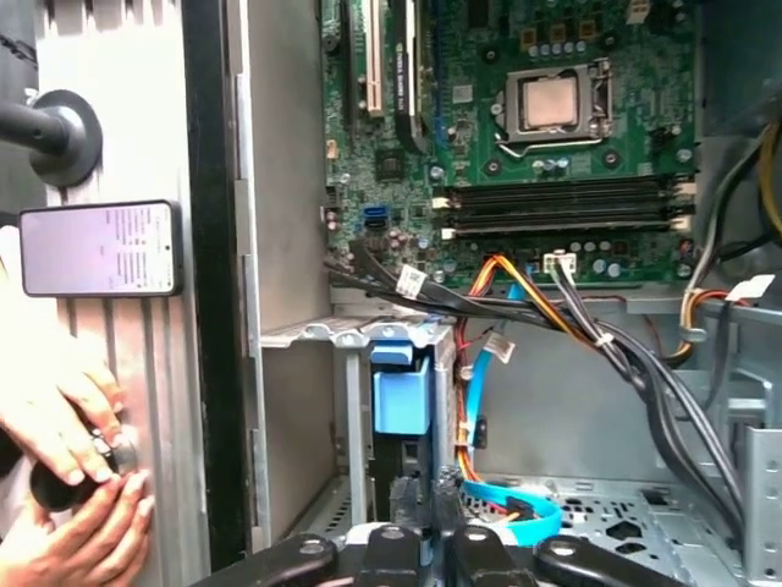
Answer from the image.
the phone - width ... 7.8 cm.
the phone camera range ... 40.3 cm.
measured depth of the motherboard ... 31.9 cm.
